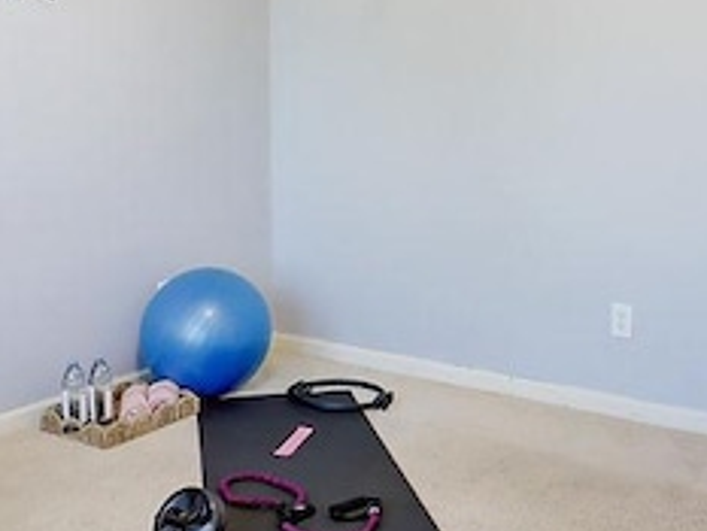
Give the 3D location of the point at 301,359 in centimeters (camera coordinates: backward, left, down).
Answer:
(-431, 23, 42)

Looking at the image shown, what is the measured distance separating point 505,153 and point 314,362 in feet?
4.35

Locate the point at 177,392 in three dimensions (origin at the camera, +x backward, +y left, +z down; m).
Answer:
(-3.51, 0.65, 0.46)

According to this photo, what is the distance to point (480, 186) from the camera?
149 inches

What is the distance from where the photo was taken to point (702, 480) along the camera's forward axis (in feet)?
9.59

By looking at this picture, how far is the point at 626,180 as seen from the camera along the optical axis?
3.39 meters

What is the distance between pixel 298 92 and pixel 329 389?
139 cm

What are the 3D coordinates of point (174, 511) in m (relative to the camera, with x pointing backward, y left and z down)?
(-2.41, 0.45, 0.61)

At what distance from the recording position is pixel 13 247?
338cm

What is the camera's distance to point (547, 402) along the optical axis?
3.70 metres

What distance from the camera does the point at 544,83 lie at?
3.54 meters

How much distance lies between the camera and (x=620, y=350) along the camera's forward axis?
11.5 feet

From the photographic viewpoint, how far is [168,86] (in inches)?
152

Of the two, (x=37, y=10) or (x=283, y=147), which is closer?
(x=37, y=10)

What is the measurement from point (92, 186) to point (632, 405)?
2224mm

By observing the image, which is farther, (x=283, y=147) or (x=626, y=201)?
(x=283, y=147)

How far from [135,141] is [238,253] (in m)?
0.79

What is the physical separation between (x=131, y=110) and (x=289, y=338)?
1365mm

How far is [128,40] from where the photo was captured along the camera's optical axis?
3.66m

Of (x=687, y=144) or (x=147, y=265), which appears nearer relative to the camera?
(x=687, y=144)

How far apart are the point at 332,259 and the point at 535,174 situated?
1.11 meters
